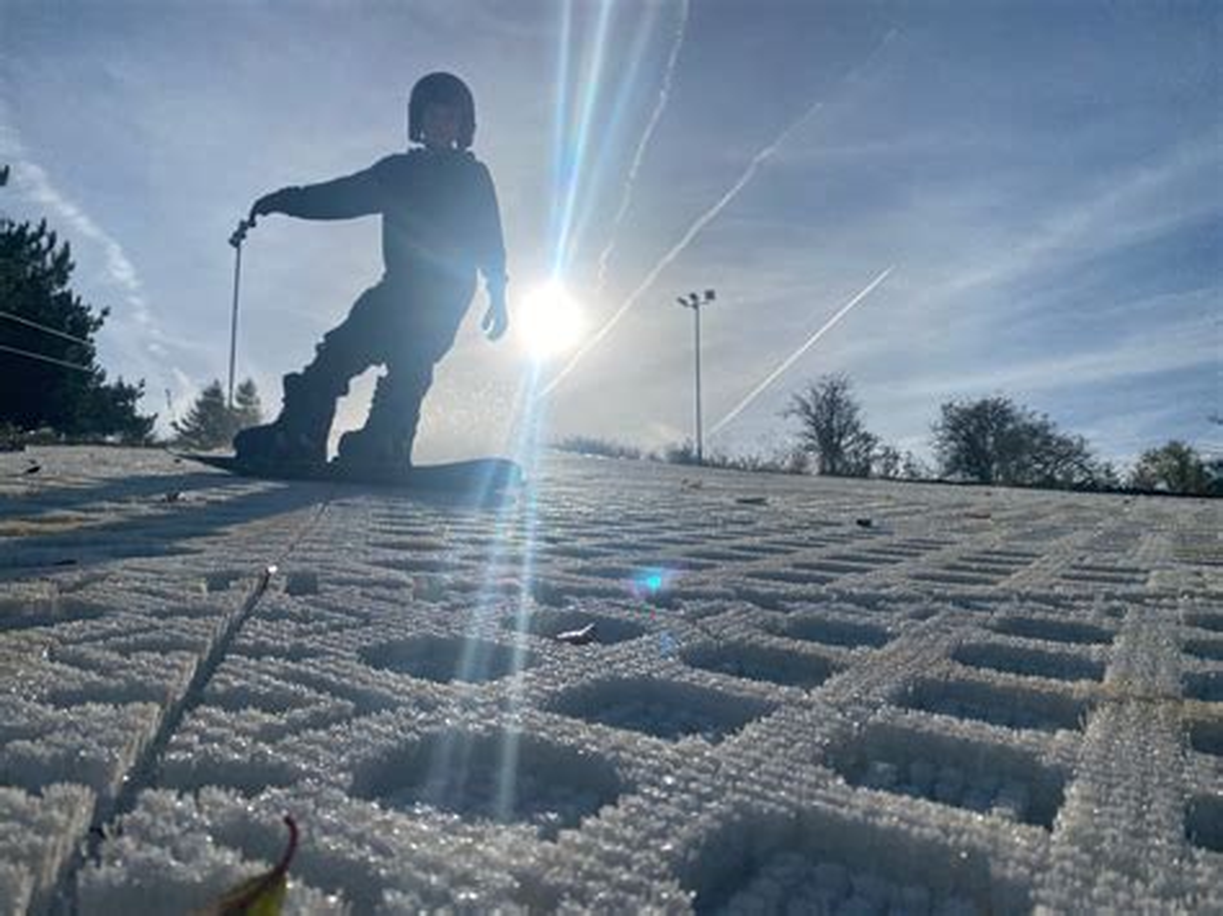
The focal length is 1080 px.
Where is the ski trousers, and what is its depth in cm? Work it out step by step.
Location: (390, 344)
Endpoints: (334, 401), (473, 277)
Span in pixels = sqrt((473 - 334)**2 + (401 - 277)**2) = 186 px
True span ~ 66.6 cm
Distance from the camera = focal length * true span / span in pixels = 1080 * 66.6 / 186 = 386.7 cm
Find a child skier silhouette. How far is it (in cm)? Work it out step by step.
Location: (406, 295)
Endpoints: (323, 460), (468, 89)
Span in pixels = sqrt((468 - 323)**2 + (460 - 89)**2) = 398 px
True span ~ 141.4 cm
Distance from the camera = focal length * true span / span in pixels = 1080 * 141.4 / 398 = 383.7 cm
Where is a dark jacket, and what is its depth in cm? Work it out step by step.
Location: (419, 212)
Endpoints: (279, 192), (501, 238)
Span in pixels = sqrt((501 - 279)**2 + (238 - 192)**2) = 227 px
True span ~ 78.9 cm
Distance from the camera = focal length * true span / span in pixels = 1080 * 78.9 / 227 = 375.4 cm
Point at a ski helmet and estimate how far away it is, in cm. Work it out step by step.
Location: (442, 96)
Endpoints: (414, 94), (473, 117)
Span in pixels = sqrt((473 - 414)**2 + (117 - 94)**2) = 63 px
True span ~ 21.8 cm
Distance from the camera = focal length * true span / span in pixels = 1080 * 21.8 / 63 = 373.7 cm
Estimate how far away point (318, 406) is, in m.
3.887
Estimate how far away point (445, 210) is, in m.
3.753
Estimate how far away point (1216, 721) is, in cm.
140.6
